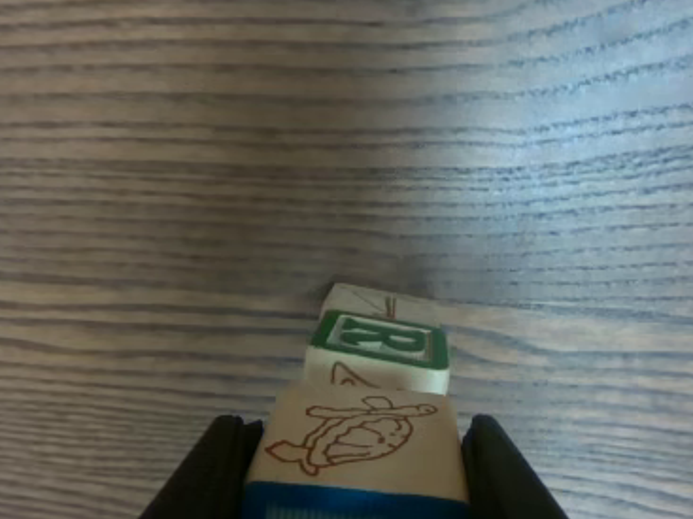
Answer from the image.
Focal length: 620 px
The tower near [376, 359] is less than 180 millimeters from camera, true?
yes
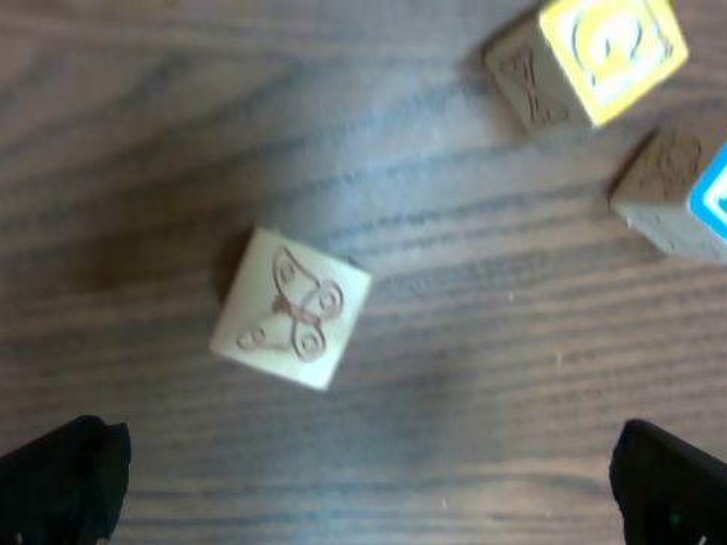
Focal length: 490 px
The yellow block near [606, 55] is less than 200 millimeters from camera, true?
yes
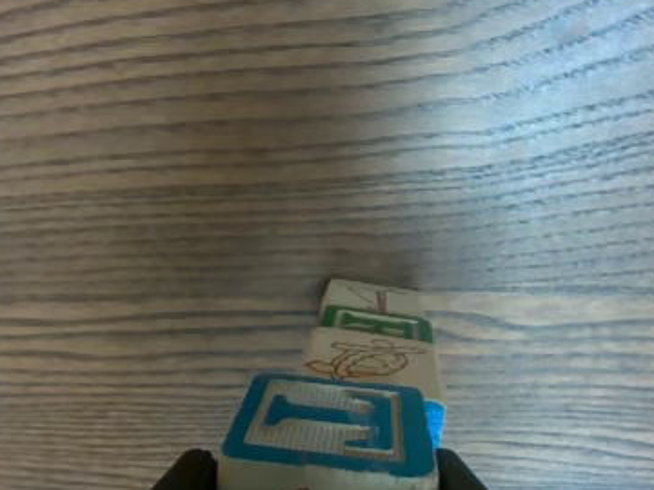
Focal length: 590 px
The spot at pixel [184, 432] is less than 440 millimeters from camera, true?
yes
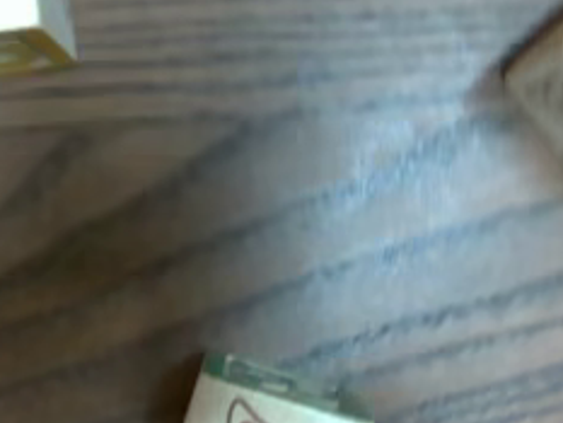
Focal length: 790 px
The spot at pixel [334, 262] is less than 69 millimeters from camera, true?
no
